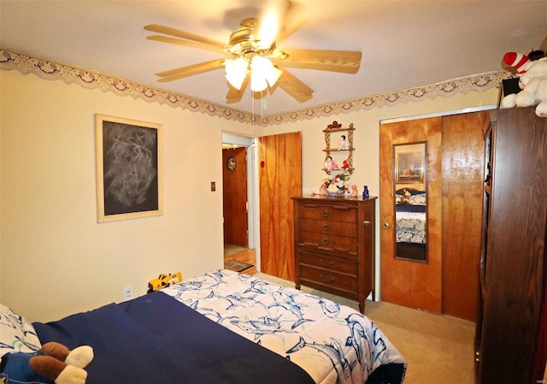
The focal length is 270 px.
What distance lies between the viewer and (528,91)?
1.37 metres

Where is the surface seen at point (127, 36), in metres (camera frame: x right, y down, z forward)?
(-0.95, -1.01, 1.75)

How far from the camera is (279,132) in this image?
3.87 metres

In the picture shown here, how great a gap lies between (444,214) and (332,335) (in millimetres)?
2030

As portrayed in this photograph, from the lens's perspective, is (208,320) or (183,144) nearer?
(208,320)

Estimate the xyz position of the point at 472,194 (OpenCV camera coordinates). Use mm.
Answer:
(1894, 24, 2553)

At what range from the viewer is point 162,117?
2807mm

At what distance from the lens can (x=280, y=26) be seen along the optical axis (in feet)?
4.89

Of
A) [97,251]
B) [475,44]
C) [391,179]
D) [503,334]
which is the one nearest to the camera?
[503,334]

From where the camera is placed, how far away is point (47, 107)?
207 centimetres

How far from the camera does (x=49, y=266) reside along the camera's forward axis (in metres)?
2.10

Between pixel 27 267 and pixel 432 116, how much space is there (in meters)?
3.75

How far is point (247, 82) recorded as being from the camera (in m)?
2.54

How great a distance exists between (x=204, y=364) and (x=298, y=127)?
3046 millimetres

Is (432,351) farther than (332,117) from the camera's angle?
No

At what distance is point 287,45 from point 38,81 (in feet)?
6.22

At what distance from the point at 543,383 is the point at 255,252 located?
4139 mm

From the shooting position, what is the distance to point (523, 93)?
4.55 ft

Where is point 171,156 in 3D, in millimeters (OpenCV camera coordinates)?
(-1096, -376, 2875)

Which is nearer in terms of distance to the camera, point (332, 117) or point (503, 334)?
point (503, 334)

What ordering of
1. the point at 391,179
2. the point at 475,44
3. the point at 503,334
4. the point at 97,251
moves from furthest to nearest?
the point at 391,179
the point at 97,251
the point at 475,44
the point at 503,334

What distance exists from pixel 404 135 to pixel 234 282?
7.45 feet

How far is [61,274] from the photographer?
7.10ft
